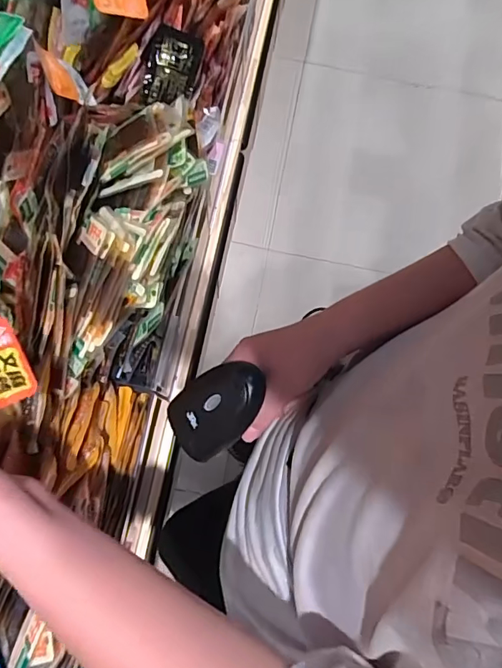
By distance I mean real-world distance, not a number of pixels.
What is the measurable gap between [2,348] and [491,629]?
37.3cm

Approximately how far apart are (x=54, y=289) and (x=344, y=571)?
388 millimetres

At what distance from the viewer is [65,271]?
0.513 metres

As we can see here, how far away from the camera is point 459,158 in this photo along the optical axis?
1.960 meters

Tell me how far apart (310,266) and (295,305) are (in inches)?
5.98

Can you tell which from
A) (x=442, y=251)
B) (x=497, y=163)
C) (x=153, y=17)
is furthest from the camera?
(x=497, y=163)

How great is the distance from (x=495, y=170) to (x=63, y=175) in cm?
199.3

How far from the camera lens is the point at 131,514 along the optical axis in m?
0.742

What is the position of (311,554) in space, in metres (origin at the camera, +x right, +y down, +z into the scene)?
(0.047, 0.172, 0.388)

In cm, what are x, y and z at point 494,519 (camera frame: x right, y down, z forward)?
(11.2, 8.4, 22.7)

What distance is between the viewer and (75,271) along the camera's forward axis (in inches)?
20.66

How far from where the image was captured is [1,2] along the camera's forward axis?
0.522 m

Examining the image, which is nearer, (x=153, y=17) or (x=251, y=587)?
(x=251, y=587)

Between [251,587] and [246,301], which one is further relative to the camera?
[246,301]

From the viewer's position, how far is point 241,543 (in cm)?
55.9

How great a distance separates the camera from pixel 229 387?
1.340ft

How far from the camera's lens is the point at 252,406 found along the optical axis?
0.411m

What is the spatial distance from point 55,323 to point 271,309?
1130mm

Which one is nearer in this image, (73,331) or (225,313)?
(73,331)

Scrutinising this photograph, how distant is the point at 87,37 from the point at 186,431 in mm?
554

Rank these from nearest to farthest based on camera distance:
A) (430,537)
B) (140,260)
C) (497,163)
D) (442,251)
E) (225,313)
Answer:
(430,537) < (442,251) < (140,260) < (225,313) < (497,163)

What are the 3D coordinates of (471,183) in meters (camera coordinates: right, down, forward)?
(0.955, -0.662, 2.003)

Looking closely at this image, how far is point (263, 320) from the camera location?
5.239 feet
